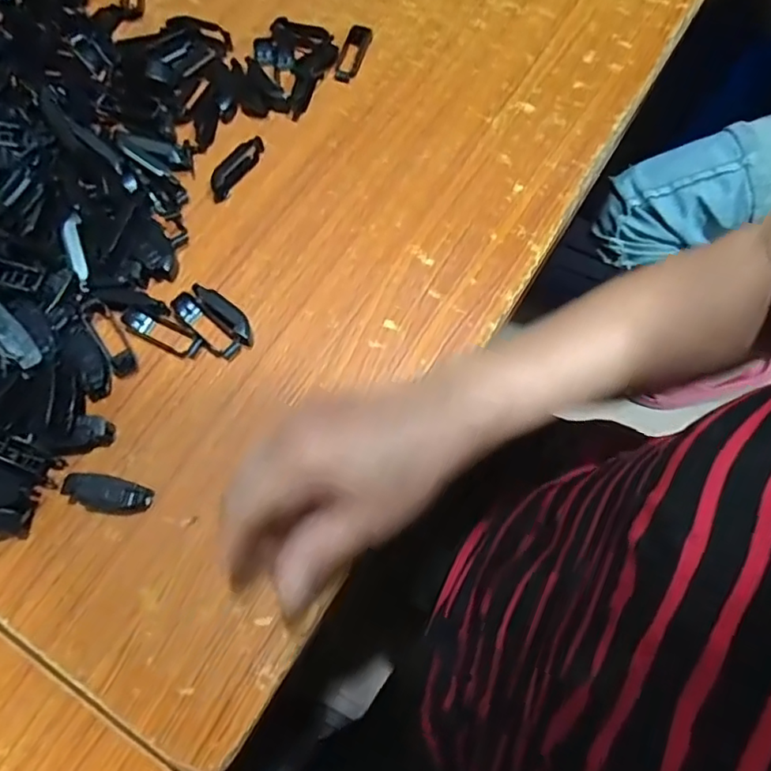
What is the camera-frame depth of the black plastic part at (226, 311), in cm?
38.9
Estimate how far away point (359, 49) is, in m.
0.47
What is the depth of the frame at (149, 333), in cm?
38.7
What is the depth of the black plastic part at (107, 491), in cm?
34.5
